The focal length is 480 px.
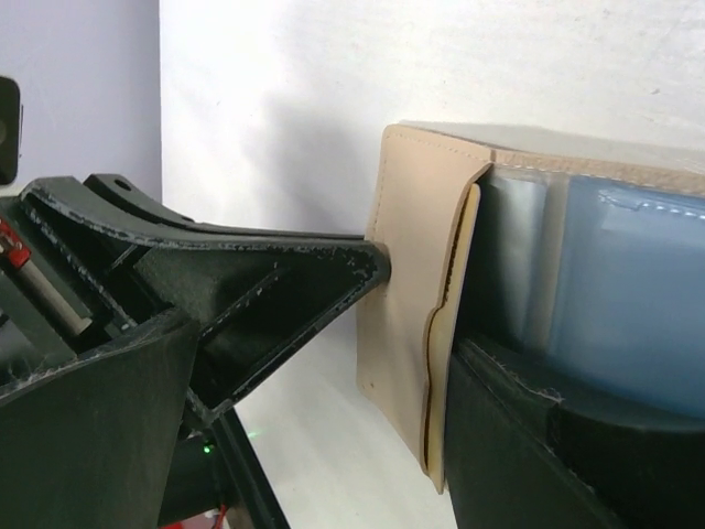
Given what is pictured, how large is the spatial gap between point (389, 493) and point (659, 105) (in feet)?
0.528

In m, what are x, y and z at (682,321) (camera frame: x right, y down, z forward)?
(0.059, 0.010, 0.090)

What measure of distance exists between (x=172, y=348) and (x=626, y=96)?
118 mm

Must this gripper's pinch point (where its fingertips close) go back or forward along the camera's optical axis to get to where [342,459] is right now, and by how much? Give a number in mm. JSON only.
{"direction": "forward", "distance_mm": 74}

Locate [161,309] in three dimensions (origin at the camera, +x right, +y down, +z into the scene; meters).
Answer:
(-0.067, 0.016, 0.160)

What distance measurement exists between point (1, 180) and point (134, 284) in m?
0.076

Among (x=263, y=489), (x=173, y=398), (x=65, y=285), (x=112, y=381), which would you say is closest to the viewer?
(x=112, y=381)

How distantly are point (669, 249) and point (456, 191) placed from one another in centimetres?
4.8

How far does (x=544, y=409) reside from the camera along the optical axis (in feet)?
0.248

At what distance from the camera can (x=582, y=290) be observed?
0.103 m

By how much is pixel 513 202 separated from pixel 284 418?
0.213m

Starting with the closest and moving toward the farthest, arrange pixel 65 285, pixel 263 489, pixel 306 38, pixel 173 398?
1. pixel 173 398
2. pixel 65 285
3. pixel 306 38
4. pixel 263 489

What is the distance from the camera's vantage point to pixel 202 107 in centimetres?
34.3

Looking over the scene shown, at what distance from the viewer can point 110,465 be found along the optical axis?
84 millimetres

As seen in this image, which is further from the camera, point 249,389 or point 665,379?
point 249,389

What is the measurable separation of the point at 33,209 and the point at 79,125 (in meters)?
0.403

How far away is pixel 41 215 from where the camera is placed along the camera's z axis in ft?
0.484

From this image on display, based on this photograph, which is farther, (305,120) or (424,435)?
(305,120)

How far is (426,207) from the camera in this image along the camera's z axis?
0.445ft

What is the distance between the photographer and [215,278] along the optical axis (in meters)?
0.161

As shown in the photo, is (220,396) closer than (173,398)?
No

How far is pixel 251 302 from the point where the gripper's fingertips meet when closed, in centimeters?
2.5

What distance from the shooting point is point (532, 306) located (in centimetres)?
11.3

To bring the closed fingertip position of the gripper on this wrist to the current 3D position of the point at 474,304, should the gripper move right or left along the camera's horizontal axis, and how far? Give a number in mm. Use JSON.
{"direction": "right", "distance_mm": 46}

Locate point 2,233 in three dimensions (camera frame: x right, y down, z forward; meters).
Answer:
(-0.111, -0.010, 0.142)

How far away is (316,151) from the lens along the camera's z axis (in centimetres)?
20.9

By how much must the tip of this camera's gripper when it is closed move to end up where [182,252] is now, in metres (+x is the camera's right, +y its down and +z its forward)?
(-0.044, -0.022, 0.011)
